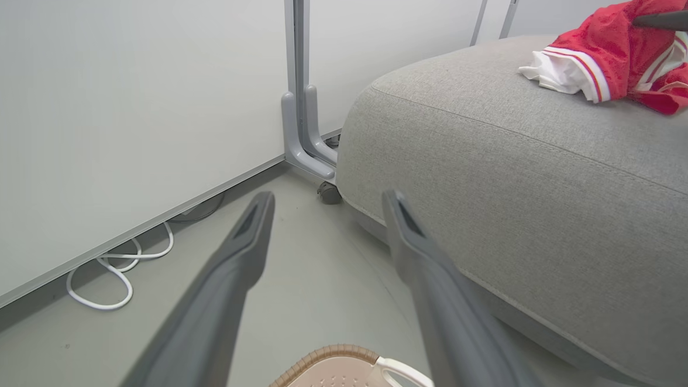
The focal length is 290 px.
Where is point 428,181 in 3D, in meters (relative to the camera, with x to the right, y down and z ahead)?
(0.122, -0.017, 0.413)

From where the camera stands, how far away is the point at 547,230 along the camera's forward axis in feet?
1.08

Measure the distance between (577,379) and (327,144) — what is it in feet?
2.51

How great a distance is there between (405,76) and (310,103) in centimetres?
34.6

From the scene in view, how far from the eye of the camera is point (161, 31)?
16.60 inches

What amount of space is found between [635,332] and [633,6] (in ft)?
1.24

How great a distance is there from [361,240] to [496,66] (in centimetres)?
42.3

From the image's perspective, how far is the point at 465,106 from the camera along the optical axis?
1.236ft

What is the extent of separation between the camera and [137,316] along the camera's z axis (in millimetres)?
481

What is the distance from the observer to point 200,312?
6.2 centimetres

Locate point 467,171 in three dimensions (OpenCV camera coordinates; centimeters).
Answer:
(15.9, -2.9, 37.0)

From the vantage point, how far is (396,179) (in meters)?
0.45

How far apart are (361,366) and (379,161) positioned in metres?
0.28

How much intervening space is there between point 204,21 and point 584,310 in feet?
2.25

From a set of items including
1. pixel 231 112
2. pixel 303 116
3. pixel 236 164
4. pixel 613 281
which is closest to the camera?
pixel 613 281

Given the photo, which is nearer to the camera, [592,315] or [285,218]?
[592,315]

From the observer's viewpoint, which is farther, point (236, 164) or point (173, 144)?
point (236, 164)

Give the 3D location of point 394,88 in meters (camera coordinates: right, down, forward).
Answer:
(0.080, -0.166, 0.443)

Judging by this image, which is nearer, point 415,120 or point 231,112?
point 415,120

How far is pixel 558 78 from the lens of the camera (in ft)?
1.23

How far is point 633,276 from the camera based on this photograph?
0.29m

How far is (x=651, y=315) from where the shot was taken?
28.9 centimetres

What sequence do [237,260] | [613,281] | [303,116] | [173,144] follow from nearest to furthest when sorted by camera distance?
[237,260] → [613,281] → [173,144] → [303,116]
